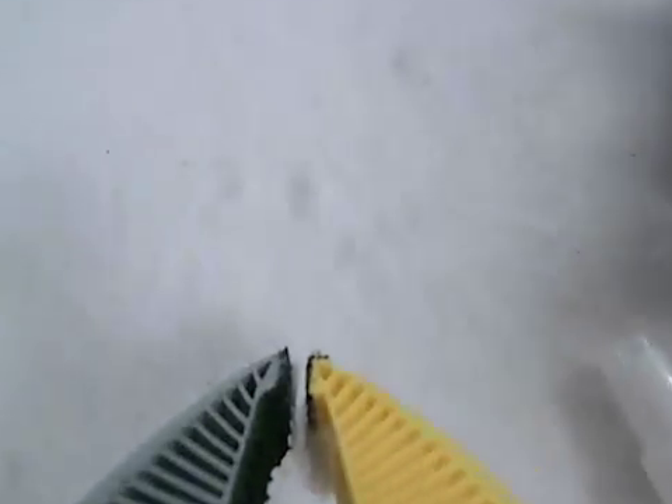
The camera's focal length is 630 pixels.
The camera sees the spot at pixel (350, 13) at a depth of 23 centimeters.
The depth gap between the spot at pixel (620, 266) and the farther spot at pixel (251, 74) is 5 centimeters.
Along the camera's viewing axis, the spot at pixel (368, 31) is 23 centimeters out.
